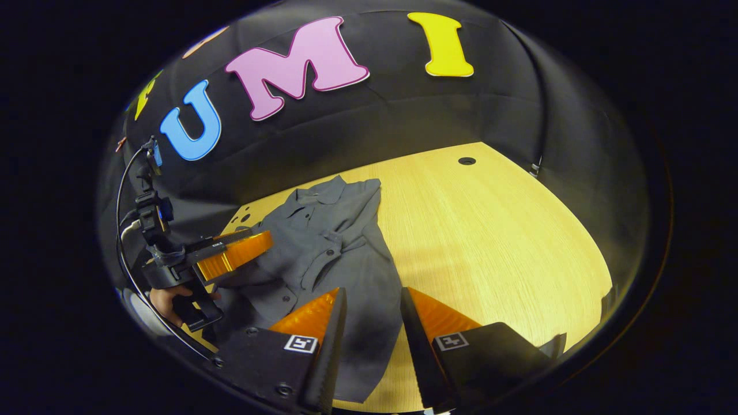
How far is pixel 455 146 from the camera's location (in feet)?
1.94

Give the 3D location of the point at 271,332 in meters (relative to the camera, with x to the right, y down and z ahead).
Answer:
(-0.052, 0.072, 0.067)

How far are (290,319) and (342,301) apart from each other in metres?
0.04

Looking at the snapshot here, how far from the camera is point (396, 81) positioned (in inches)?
15.25

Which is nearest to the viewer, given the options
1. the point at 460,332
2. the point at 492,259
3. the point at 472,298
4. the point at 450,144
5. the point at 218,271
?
the point at 460,332

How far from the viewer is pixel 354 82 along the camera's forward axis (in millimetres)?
377

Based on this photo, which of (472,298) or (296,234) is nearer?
(472,298)

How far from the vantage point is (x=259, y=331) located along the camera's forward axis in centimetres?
6.5

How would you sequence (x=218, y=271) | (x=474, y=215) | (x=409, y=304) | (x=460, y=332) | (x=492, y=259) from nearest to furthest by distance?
(x=460, y=332) < (x=409, y=304) < (x=218, y=271) < (x=492, y=259) < (x=474, y=215)

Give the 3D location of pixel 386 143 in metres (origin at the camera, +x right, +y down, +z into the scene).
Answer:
(0.053, -0.253, 0.566)

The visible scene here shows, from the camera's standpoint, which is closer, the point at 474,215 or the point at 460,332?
the point at 460,332

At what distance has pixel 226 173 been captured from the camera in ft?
1.75

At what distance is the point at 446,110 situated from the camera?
470 millimetres

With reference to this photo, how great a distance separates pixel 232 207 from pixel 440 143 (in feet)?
3.15

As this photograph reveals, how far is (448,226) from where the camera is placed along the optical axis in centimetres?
33.4

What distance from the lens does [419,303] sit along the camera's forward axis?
11.4 cm

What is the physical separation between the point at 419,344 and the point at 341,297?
3.06 inches

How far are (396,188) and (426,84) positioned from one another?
0.37 m

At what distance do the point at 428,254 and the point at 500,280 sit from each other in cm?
13.7

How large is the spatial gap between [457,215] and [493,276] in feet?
0.54

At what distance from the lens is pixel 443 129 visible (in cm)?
53.3

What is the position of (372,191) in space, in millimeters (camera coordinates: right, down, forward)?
(7, -61, 469)

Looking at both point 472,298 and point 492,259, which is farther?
point 492,259
